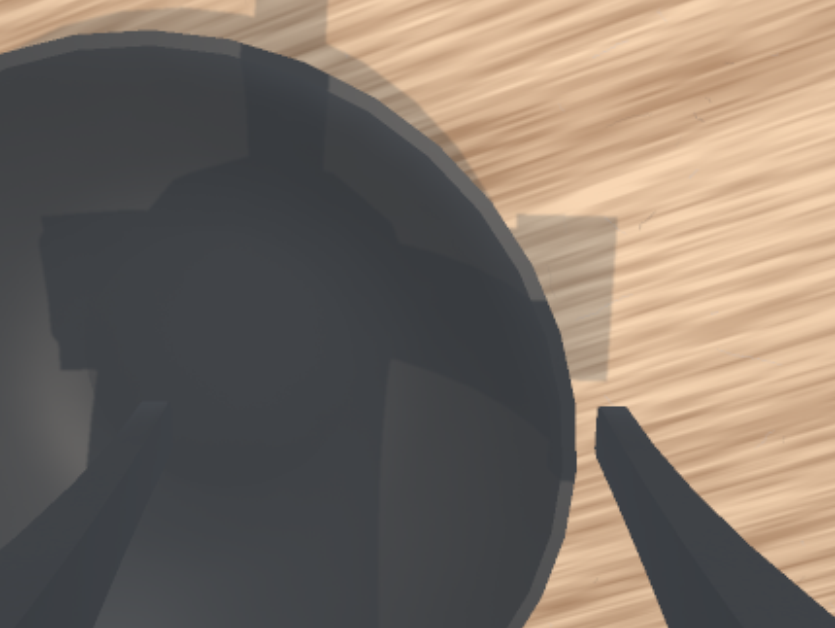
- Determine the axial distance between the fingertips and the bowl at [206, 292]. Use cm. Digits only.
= 6.9
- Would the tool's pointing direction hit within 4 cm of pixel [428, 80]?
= Nope.
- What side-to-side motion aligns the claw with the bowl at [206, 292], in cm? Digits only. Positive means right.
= -4.7
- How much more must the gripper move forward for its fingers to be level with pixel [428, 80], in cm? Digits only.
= 7.1
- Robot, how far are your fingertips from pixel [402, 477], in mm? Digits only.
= 71
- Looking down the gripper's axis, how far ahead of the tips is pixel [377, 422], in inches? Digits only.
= 2.5
